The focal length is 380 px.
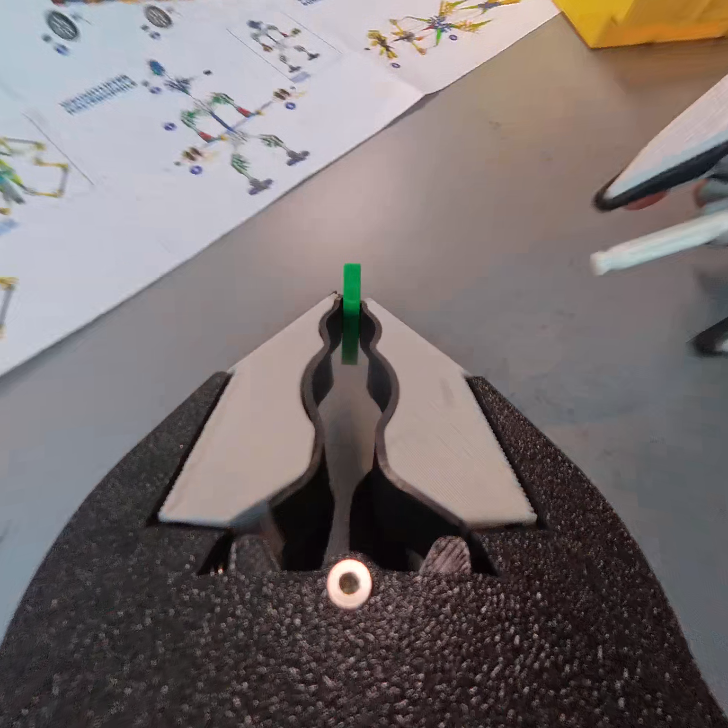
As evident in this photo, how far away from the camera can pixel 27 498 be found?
0.15m

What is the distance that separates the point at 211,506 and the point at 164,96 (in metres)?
0.26

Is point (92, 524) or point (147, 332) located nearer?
point (92, 524)

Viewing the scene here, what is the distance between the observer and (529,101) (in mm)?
257

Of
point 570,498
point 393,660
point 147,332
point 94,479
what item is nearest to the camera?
point 393,660

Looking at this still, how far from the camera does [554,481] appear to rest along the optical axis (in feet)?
0.24

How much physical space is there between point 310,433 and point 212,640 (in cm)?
3.8

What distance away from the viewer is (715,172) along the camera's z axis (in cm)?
9.4

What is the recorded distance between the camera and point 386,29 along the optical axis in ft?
0.88

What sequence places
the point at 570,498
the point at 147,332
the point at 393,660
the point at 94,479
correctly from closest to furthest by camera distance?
the point at 393,660 → the point at 570,498 → the point at 94,479 → the point at 147,332

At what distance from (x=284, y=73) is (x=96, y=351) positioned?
21.2cm

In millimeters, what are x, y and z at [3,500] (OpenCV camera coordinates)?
(-139, 52, 147)

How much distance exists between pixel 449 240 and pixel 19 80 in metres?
0.27

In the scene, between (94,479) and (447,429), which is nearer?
(447,429)

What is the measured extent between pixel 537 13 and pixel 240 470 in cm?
40.9

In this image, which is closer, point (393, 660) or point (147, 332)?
point (393, 660)

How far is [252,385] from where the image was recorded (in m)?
0.09

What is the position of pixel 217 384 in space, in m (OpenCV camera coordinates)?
(-0.036, 0.005, 0.093)

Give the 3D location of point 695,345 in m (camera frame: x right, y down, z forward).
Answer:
(0.173, -0.010, 0.203)

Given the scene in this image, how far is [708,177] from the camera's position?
10.2 centimetres

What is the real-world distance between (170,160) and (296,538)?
209mm

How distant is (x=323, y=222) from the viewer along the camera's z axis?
20.6cm

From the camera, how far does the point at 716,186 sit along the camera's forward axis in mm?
92
